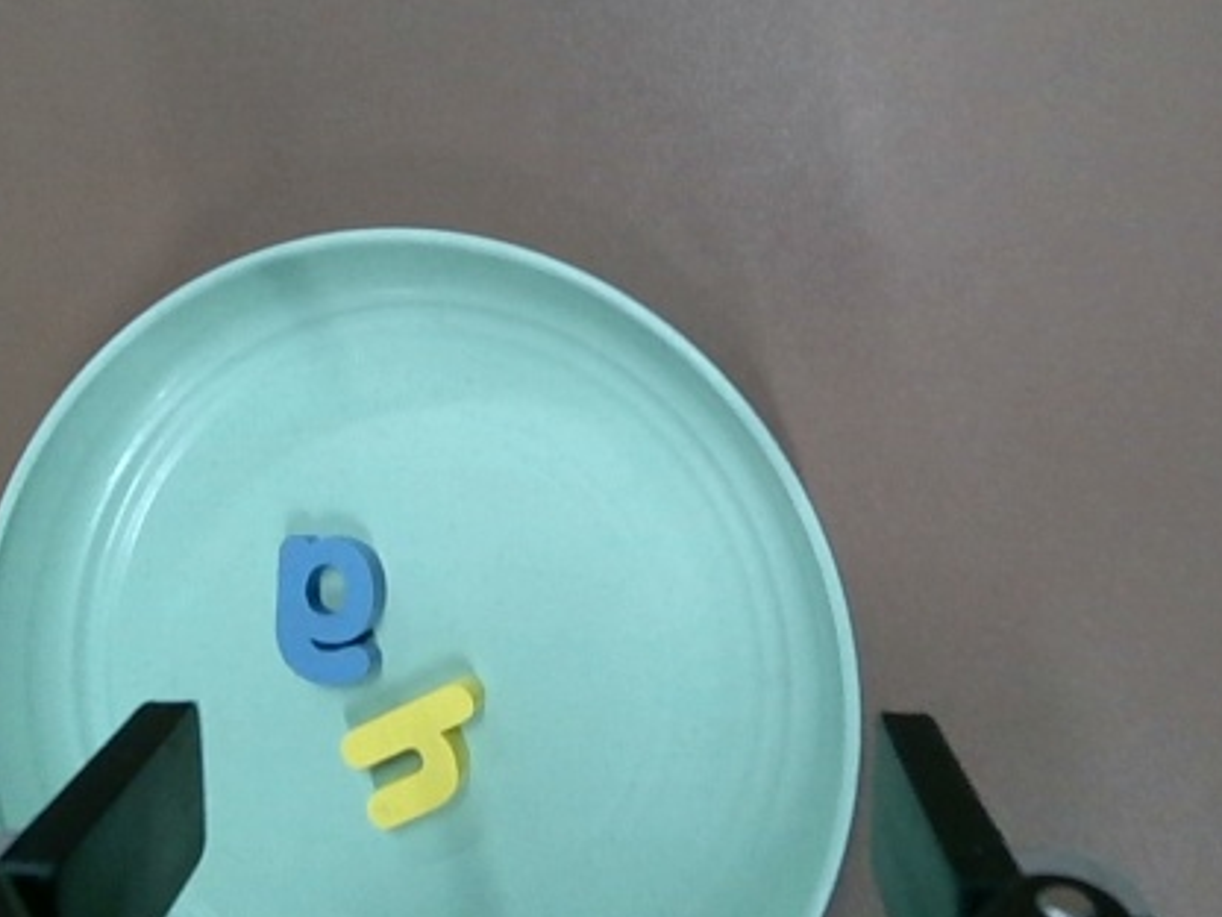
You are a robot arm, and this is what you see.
Left or right: which way does the small blue toy letter travel to reach the mint-green plate at (591, 527) in this shot?
Answer: Right.
Looking at this image, is the small blue toy letter narrow enough for a gripper whose fingers open to 4 cm?
Answer: Yep.
